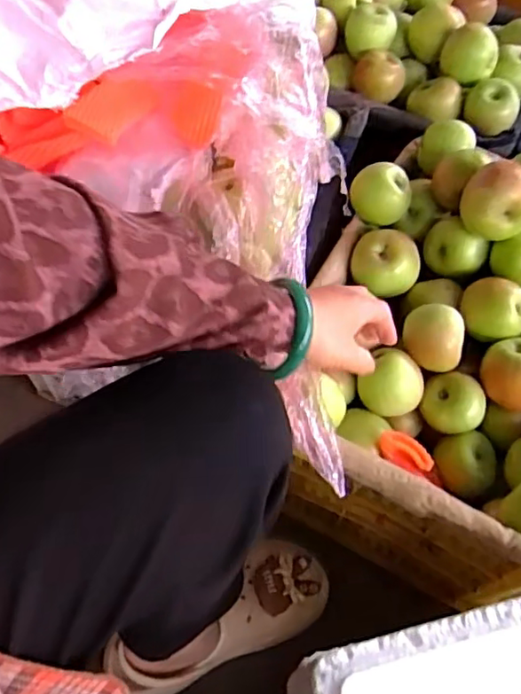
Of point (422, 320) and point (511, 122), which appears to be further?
point (511, 122)

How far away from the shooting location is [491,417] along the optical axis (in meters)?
0.608

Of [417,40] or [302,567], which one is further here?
[417,40]

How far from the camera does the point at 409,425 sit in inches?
24.59

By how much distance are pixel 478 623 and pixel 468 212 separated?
393 mm

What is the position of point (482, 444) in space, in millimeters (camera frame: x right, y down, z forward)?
(234, 103, 609)

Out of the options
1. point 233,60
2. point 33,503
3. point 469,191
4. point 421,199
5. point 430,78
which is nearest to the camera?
point 33,503

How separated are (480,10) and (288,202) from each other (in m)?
0.589

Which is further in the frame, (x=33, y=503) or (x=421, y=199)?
(x=421, y=199)

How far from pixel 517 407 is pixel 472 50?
1.520 ft

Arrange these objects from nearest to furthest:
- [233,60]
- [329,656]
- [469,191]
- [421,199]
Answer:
1. [329,656]
2. [233,60]
3. [469,191]
4. [421,199]

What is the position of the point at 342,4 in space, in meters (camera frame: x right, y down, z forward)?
(0.114, -0.478, 0.814)

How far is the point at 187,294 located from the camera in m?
0.350

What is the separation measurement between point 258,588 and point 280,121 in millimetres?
481

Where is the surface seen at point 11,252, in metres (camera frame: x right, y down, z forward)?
(-0.116, -0.044, 0.270)

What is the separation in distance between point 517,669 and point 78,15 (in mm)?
807

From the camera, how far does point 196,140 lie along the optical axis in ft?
2.002

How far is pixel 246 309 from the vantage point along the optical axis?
1.220 feet

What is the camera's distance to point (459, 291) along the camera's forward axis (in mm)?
640

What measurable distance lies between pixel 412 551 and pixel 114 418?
0.434m

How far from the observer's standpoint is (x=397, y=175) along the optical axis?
64.7 cm

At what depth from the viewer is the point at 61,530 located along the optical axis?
1.145 ft

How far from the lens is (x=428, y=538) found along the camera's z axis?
584 millimetres
